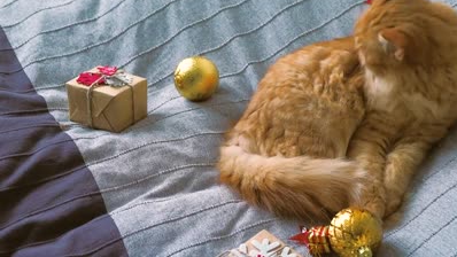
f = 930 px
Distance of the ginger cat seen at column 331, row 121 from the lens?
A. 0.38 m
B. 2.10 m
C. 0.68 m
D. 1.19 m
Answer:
D. 1.19 m
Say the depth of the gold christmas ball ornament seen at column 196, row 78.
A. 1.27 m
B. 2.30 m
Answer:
A. 1.27 m
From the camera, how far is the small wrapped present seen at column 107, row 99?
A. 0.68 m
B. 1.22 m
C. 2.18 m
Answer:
B. 1.22 m
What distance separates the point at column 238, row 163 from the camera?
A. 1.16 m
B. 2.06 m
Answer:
A. 1.16 m
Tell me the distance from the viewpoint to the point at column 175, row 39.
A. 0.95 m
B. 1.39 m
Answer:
B. 1.39 m
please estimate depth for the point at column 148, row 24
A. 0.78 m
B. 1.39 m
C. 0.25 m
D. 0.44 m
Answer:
B. 1.39 m
